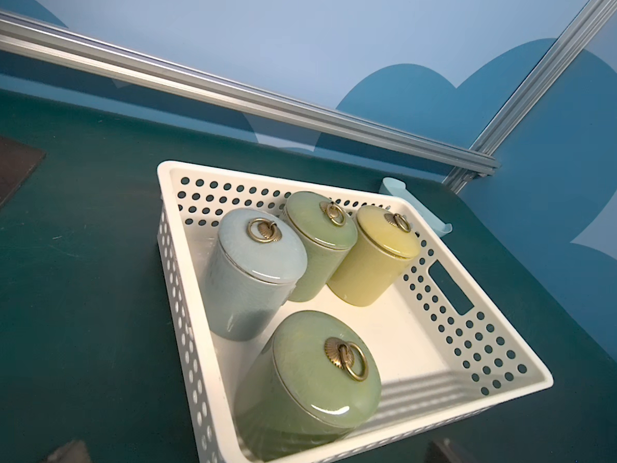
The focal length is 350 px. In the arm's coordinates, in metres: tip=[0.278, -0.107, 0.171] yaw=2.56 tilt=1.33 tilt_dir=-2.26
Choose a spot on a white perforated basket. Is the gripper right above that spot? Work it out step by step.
White perforated basket: pixel (360, 442)
Spot straight below the gripper: below the picture
Offset right in the picture ~ 0.095 m
Offset up in the picture ~ 0.042 m
Picture right, in the arm's axes = (cos(yaw), sin(yaw)) = (cos(2.56), sin(2.56)) = (-0.836, 0.549)
Picture up, in the arm's axes = (-sin(yaw), cos(yaw)) = (-0.549, -0.836)
Move = offset right * picture right + offset up * picture up = 0.095 * (-0.836, 0.549) + 0.042 * (-0.549, -0.836) = (-0.102, 0.017) m
Goal = tip + move = (0.278, -0.107) + (-0.102, 0.017) = (0.176, -0.090) m
Length of the move = sqrt((-0.102)**2 + 0.017**2) = 0.103 m
Lined up (within 0.02 m)? 0.103 >= 0.02, so no
